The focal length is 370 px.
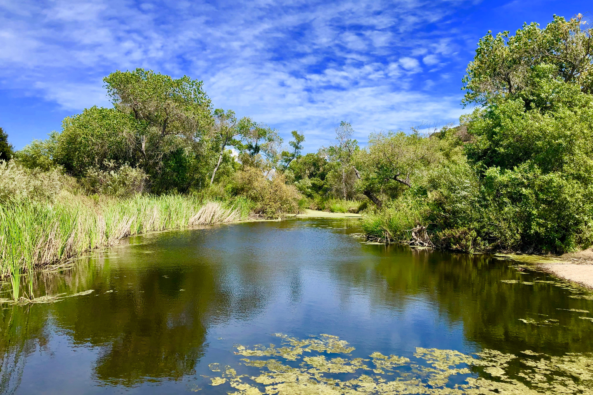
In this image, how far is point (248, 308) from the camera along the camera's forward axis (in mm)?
7387

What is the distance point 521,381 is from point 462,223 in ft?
33.2

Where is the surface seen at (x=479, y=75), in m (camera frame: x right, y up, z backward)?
(8.87, 5.94, -17.77)

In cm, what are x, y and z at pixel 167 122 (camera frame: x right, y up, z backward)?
(-917, 536, -2605)

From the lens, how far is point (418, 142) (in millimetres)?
23859

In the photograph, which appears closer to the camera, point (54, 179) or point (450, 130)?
point (54, 179)

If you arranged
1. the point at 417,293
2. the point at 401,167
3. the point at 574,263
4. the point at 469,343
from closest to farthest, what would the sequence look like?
the point at 469,343, the point at 417,293, the point at 574,263, the point at 401,167

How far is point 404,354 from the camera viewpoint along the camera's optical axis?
17.4 feet

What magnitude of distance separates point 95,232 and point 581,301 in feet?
47.1

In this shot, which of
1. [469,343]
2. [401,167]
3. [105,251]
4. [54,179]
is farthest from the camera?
[401,167]

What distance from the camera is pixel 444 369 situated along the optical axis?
4848mm

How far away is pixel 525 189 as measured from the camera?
40.4 feet

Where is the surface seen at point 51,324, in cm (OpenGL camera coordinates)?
(-417, -215, -621)

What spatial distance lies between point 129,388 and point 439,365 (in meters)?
3.96

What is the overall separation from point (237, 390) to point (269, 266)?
715cm

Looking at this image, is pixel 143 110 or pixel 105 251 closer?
pixel 105 251

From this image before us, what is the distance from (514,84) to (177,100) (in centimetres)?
2055

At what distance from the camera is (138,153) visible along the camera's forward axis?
25.8 metres

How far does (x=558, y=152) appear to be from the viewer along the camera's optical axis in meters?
12.2

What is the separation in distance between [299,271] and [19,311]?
656cm

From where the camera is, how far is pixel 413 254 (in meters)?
13.8

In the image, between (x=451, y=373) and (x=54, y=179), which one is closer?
(x=451, y=373)

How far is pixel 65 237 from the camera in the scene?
1071 centimetres
